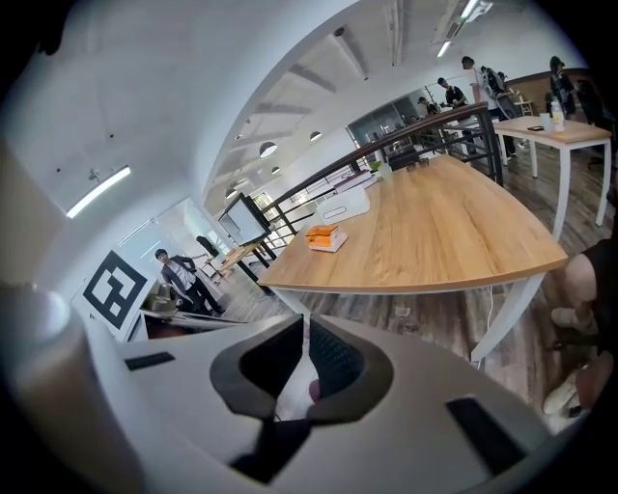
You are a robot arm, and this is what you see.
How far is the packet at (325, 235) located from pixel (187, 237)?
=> 4.25 m
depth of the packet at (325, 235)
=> 0.54 m
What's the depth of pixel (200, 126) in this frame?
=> 1.54 m
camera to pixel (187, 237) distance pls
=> 3.22 m
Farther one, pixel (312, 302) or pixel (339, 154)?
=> pixel (339, 154)
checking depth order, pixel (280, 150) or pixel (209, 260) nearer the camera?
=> pixel (209, 260)
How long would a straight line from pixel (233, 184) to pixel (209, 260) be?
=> 3.04 m
